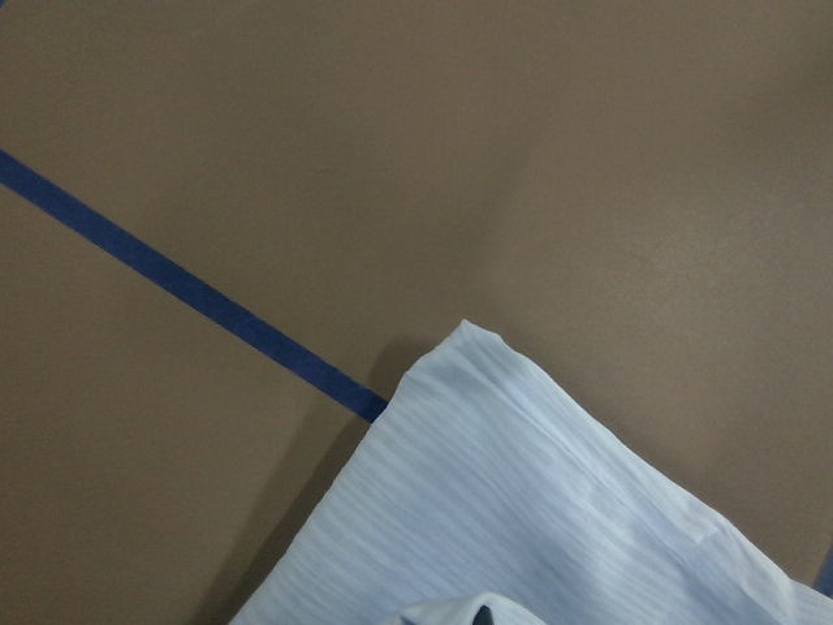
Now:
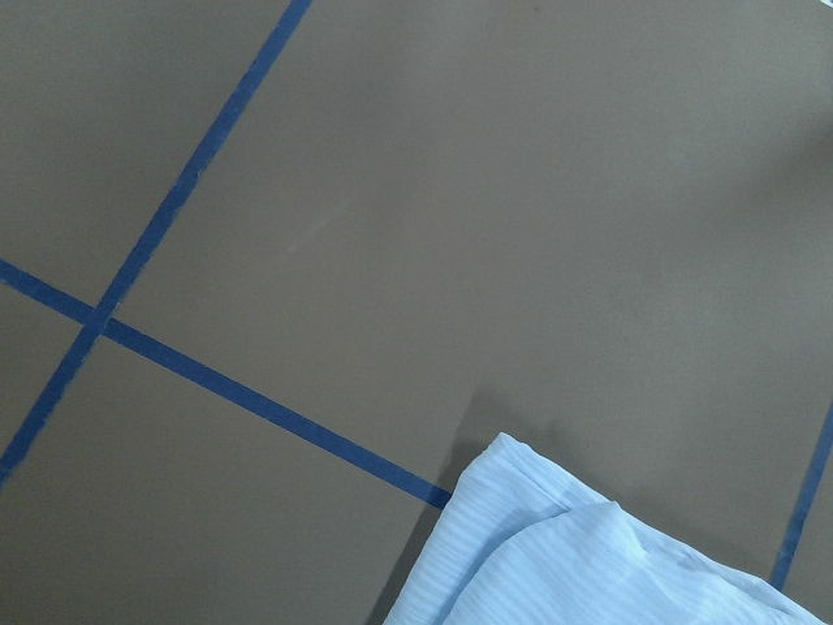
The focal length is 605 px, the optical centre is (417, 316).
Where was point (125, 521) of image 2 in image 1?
out of view
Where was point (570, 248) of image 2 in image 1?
[592, 80]
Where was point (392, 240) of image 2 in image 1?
[338, 36]
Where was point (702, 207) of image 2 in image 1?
[778, 51]
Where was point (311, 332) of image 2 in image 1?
[207, 150]
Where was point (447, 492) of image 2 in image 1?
[383, 398]
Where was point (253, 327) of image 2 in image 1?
[121, 133]
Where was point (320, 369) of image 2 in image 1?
[215, 203]
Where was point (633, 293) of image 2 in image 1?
[673, 154]
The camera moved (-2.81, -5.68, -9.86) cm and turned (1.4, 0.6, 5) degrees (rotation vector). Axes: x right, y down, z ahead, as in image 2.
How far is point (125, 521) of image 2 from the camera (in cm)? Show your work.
In image 1: out of view, so can't triangulate
Depth ≈ 29.4 cm
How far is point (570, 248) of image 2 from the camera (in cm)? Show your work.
In image 1: (592, 80)
Lens distortion: small
With the camera's turn undone = (592, 80) rotated by (-1.4, -0.6, -5) degrees = (563, 84)
Shift in y = 84 − 248 = -164 px
Pixels from centre = 84 − 316 = -232 px
Depth = (focal length × move down − pixels from centre × move ahead) / shift = (605 × (-5.68) − (-232) × (-9.86)) / (-164) = (-3436.4 − 2287.52) / (-164) = -5723.92 / (-164) = 34.9 cm
